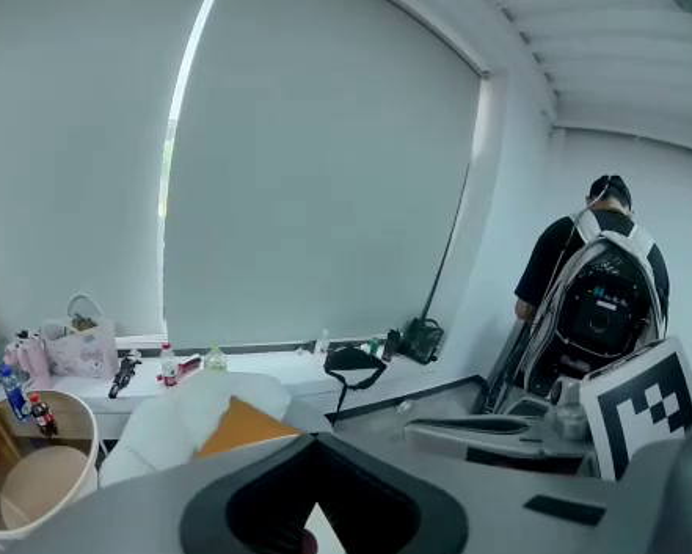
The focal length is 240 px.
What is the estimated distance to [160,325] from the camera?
3.002 feet

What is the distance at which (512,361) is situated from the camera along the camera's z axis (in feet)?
5.041

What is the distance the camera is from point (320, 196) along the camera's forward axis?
1117 mm

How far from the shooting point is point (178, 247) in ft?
2.695

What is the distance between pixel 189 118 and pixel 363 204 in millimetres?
886

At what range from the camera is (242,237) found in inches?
38.04

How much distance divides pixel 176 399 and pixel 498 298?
2384 millimetres

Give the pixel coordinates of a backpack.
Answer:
(598, 294)

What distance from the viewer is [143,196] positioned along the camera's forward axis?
74.8cm

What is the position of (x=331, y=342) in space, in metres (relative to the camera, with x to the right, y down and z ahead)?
(-0.081, 0.401, 1.399)

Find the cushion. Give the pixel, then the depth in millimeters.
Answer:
(244,429), 632 millimeters

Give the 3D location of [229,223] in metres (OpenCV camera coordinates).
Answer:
(-0.477, -0.238, 0.922)

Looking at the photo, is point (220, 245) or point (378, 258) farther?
point (378, 258)

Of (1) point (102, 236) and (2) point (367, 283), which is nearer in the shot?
(1) point (102, 236)

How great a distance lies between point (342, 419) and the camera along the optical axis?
1361 mm

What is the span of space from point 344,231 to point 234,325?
732mm

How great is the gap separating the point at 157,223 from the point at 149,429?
31.93 inches

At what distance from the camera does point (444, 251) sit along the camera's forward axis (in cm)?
175.3

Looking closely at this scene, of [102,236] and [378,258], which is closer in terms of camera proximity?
[102,236]
